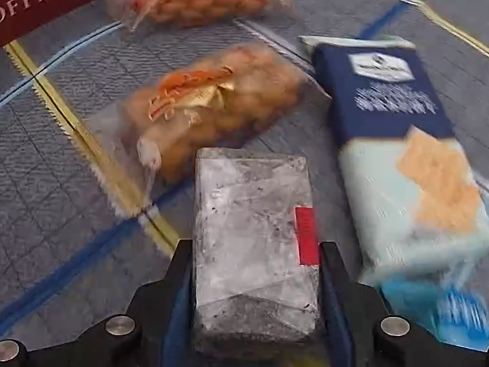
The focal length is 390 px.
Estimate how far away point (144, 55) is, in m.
0.191
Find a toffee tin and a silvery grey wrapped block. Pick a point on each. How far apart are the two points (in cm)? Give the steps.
Toffee tin: pixel (13, 0), depth: about 17.9 cm
Silvery grey wrapped block: pixel (254, 228), depth: about 11.0 cm
Difference across the image: about 17.4 cm
Depth difference = 17.9 - 11.0 = 6.9 cm
Straight-line distance = sqrt(difference across the image^2 + depth difference^2) = sqrt(17.4^2 + 6.9^2) = 18.7 cm
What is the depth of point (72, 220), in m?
0.135
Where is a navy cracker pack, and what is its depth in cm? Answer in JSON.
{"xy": [406, 152], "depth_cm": 14.5}
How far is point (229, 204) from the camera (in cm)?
11.5
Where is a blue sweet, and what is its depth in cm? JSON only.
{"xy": [463, 317], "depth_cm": 9.4}
